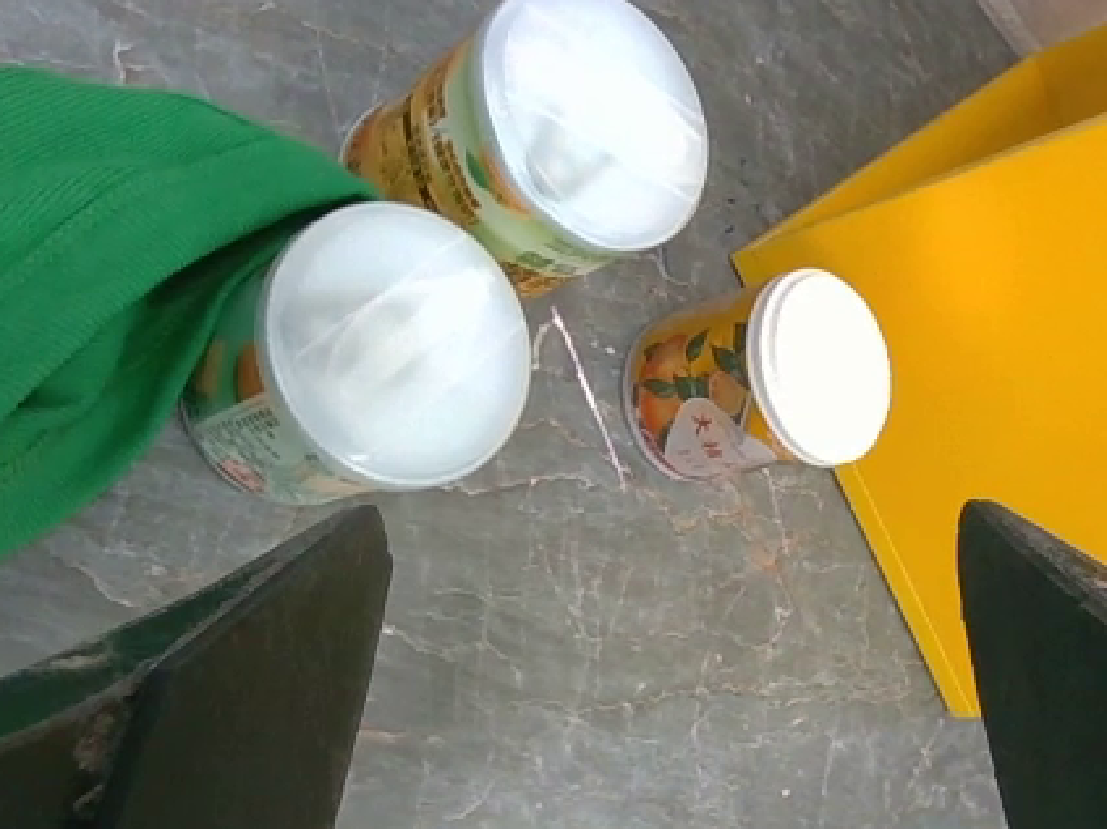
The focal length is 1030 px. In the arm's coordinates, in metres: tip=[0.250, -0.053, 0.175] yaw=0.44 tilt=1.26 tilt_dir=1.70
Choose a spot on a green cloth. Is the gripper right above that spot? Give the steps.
Green cloth: at (35, 273)
Where the gripper would land: (230, 591)
Gap right in the picture ≈ -0.063 m
Gap up in the picture ≈ 0.059 m
Picture right, in the arm's axes = (cos(yaw), sin(yaw)) = (cos(0.44), sin(0.44)) = (0.905, 0.426)
Picture up, in the arm's axes = (-sin(yaw), cos(yaw)) = (-0.426, 0.905)
Move = gap right × picture right + gap up × picture up = -0.063 × (0.905, 0.426) + 0.059 × (-0.426, 0.905) = (-0.082, 0.027) m
New position = tip + move = (0.250, -0.053) + (-0.082, 0.027) = (0.168, -0.026) m
Distance to move = √((-0.082)² + 0.027²) = 0.086 m
Lined up (within 0.02 m)? 0.086 ≥ 0.02, so no
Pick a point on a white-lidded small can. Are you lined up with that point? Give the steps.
White-lidded small can: at (553, 134)
Where the gripper would land: (230, 591)
Gap right in the picture ≈ 0.036 m
Gap up in the picture ≈ 0.111 m
Picture right, in the arm's axes = (cos(yaw), sin(yaw)) = (cos(0.44), sin(0.44)) = (0.905, 0.426)
Picture up, in the arm's axes = (-sin(yaw), cos(yaw)) = (-0.426, 0.905)
Move = gap right × picture right + gap up × picture up = 0.036 × (0.905, 0.426) + 0.111 × (-0.426, 0.905) = (-0.015, 0.116) m
New position = tip + move = (0.250, -0.053) + (-0.015, 0.116) = (0.235, 0.063) m
Distance to move = √((-0.015)² + 0.116²) = 0.117 m
Lined up (within 0.02 m)? 0.117 ≥ 0.02, so no
